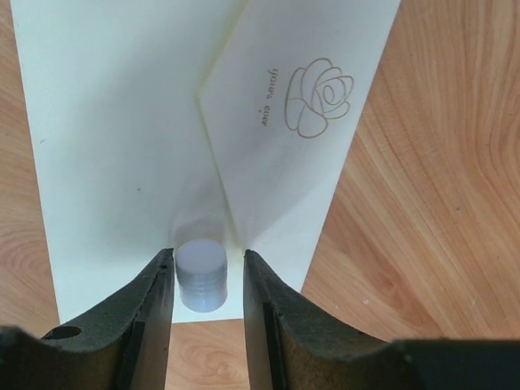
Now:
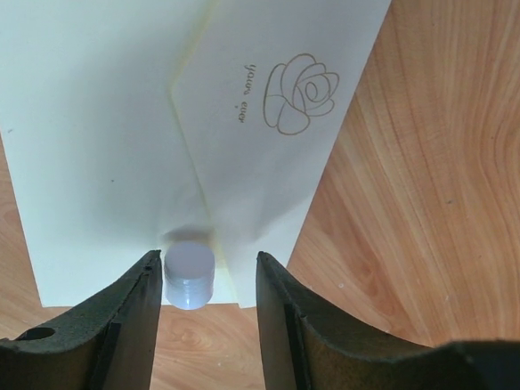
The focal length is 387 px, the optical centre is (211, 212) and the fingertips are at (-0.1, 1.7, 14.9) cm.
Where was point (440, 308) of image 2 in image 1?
[468, 313]
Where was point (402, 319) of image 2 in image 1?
[432, 328]
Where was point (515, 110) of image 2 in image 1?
[503, 117]
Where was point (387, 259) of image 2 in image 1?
[407, 271]
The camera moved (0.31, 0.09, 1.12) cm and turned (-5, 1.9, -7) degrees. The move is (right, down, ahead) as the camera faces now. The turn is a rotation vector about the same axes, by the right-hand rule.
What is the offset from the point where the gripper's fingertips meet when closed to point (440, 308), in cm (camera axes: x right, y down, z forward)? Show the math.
Same point in image 1: (468, 313)
Lens distortion: small
Corrected for the turn = (468, 313) rotated by (5, -1.9, 7) degrees = (433, 304)
Disparity in x = 433 − 440 = -7 px, too small to triangulate
Depth by eye ≈ 23.0 cm
Right of the camera ≈ 13.8 cm
Down from the camera ≈ 5.8 cm
From the fingertips = (right, down, depth) − fingertips = (13.8, 5.8, 23.0) − (-0.1, 1.7, 14.9) = (13.9, 4.1, 8.1) cm
Is that point where the fingertips would close? no
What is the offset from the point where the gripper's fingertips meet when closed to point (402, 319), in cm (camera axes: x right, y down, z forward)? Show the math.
Same point in image 1: (432, 328)
Lens distortion: small
Corrected for the turn = (432, 328) rotated by (5, -1.9, 7) degrees = (397, 314)
Disparity in x = 397 − 402 = -5 px, too small to triangulate
Depth by eye ≈ 23.1 cm
Right of the camera ≈ 11.5 cm
Down from the camera ≈ 6.5 cm
From the fingertips = (right, down, depth) − fingertips = (11.5, 6.5, 23.1) − (-0.1, 1.7, 14.9) = (11.6, 4.8, 8.2) cm
Is that point where the fingertips would close? no
